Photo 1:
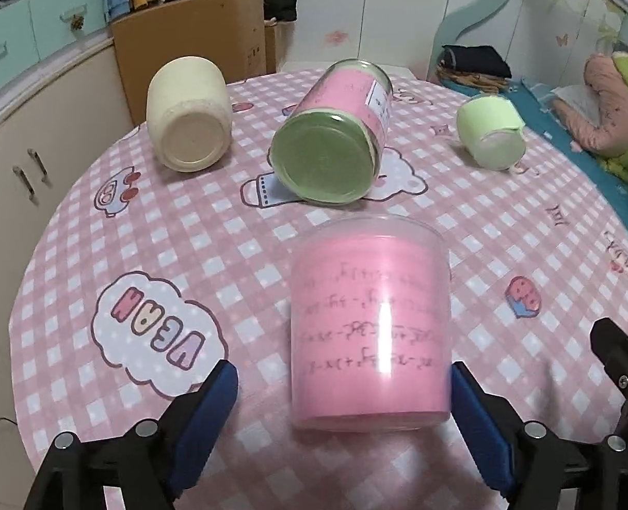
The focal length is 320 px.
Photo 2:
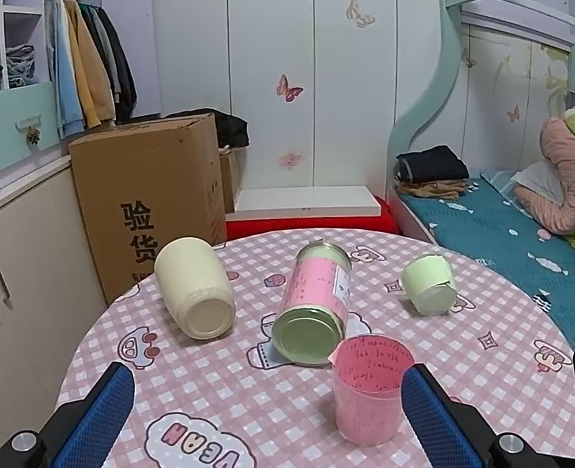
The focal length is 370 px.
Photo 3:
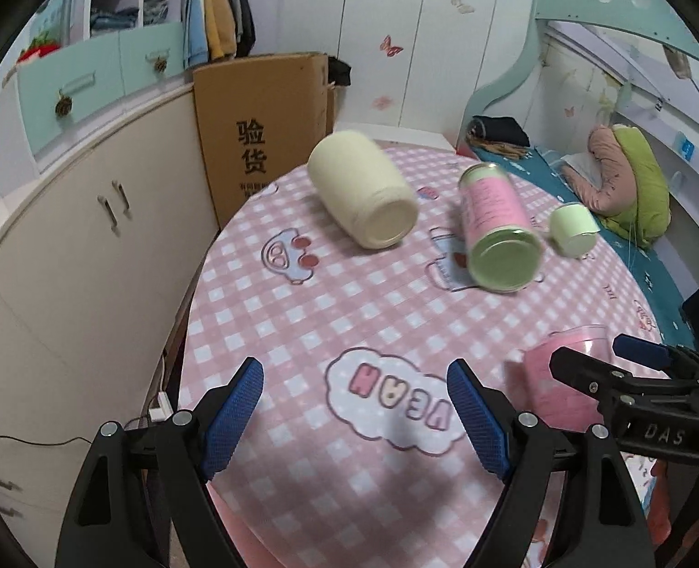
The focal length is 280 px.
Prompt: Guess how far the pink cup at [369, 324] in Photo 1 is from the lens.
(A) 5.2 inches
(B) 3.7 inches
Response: (B)

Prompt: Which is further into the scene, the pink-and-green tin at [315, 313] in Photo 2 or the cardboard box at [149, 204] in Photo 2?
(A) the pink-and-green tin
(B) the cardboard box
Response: (B)

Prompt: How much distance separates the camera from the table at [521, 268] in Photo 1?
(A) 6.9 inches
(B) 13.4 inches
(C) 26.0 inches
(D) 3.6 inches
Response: (A)

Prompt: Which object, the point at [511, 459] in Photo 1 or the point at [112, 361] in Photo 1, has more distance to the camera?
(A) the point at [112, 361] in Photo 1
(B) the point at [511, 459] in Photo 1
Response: (A)

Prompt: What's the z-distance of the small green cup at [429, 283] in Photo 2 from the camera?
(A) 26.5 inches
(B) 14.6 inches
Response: (B)

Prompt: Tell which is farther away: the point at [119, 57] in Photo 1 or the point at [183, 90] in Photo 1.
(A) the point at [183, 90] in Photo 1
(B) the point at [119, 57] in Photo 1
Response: (B)

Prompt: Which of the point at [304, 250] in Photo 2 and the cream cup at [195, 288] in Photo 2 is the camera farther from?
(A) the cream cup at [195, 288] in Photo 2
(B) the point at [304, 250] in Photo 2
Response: (B)

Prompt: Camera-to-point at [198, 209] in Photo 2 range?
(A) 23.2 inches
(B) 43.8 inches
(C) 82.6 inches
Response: (B)

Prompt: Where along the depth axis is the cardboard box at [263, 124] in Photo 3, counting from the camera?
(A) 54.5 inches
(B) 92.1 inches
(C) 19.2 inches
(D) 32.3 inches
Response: (D)

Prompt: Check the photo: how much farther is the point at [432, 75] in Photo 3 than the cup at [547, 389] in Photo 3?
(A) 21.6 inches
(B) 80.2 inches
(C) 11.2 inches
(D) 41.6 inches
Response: (D)

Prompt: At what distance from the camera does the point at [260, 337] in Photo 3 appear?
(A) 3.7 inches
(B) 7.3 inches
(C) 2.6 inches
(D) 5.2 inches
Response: (B)

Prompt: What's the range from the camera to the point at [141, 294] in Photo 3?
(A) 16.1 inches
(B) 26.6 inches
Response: (B)

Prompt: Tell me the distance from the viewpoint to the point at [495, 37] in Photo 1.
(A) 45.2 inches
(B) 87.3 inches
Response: (A)

